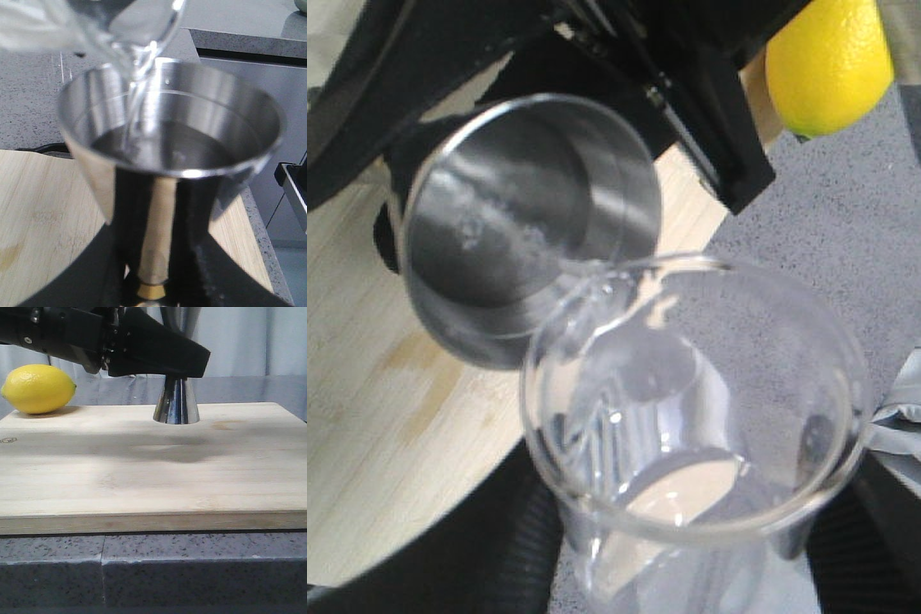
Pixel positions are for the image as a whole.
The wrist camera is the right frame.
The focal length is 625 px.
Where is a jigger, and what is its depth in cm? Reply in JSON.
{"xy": [523, 211], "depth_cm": 11.7}
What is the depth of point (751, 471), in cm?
11.1
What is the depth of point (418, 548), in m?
0.070
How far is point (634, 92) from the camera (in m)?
0.135
